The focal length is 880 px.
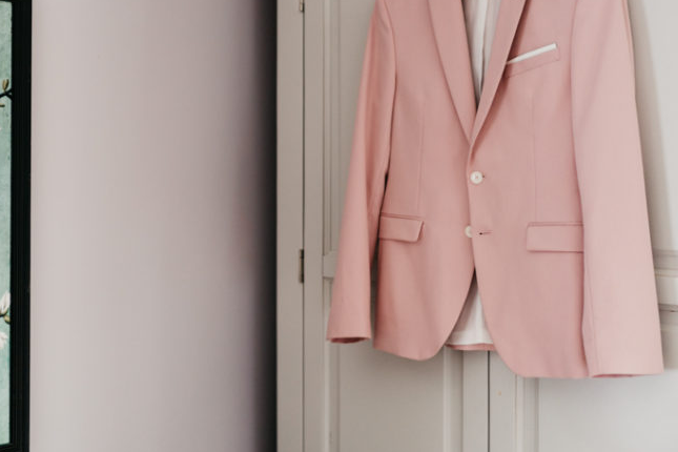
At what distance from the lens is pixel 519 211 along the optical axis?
1.84 meters

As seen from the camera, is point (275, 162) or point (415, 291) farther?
point (275, 162)

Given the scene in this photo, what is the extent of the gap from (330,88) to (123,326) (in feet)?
2.55

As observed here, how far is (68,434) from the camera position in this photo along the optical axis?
6.52 ft

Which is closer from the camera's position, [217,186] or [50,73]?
[50,73]

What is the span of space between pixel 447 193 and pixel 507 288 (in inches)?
9.4

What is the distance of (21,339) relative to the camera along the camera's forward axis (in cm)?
185

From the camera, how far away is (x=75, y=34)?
77.2 inches

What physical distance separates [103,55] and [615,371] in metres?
1.30

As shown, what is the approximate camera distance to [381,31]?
2037mm

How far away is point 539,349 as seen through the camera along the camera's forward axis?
1.82 m

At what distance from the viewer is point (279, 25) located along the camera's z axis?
2.29 meters

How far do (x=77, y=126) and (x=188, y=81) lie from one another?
369 mm

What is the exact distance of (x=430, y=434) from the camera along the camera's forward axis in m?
2.07

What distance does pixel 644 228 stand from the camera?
5.58 ft

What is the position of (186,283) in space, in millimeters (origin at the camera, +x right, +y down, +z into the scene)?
(-392, 147, 2250)

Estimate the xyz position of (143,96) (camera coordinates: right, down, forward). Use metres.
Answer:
(-0.48, -0.32, 2.12)

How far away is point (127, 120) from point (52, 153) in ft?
0.76

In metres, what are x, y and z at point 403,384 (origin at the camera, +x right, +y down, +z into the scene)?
(0.15, 0.37, 2.12)

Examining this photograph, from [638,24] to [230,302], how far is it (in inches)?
48.4
